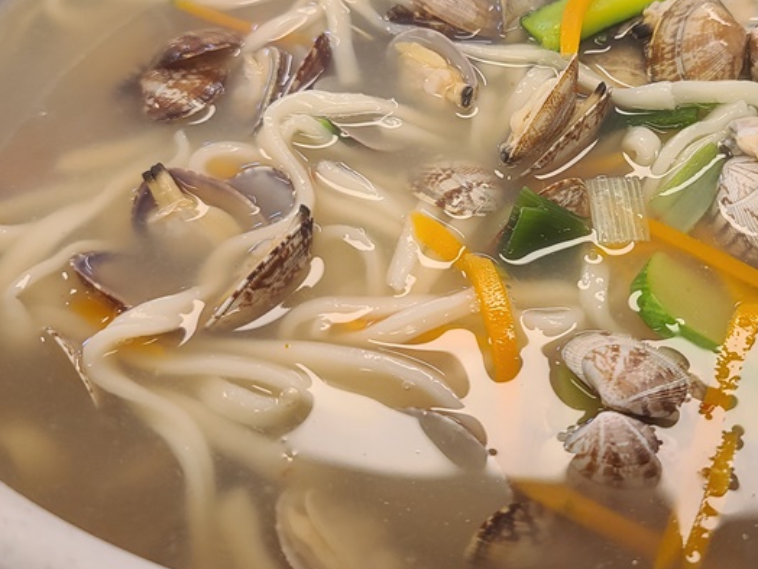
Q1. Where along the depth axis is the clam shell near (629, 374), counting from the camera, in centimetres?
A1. It's about 29.9 centimetres away.

